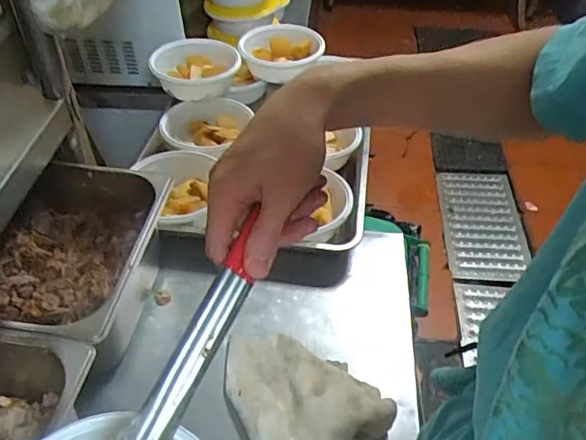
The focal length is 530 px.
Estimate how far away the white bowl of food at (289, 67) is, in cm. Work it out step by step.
Opposite edges: (237, 49), (325, 49)
Actual size ≈ 18.2 cm
Size in pixels = 325 − 237 = 88 px
Depth = focal length × actual size / size in pixels = 530 × 18.2 / 88 = 109.6 cm
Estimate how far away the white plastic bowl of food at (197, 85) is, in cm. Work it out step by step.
Opposite edges: (148, 64), (241, 64)
Actual size ≈ 18.5 cm
Size in pixels = 241 − 148 = 93 px
Depth = focal length × actual size / size in pixels = 530 × 18.5 / 93 = 105.4 cm
